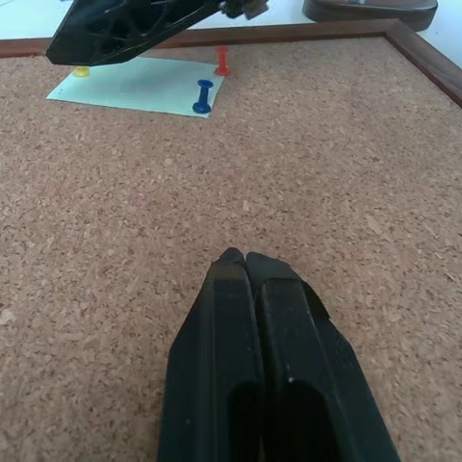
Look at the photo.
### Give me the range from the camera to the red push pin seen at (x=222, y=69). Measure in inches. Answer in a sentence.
The camera is 7.4 in from the red push pin seen at (x=222, y=69).

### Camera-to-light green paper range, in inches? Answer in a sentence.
The depth is 7.2 in.

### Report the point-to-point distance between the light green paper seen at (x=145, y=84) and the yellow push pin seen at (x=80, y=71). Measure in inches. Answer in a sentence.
They're about 1.4 in apart.

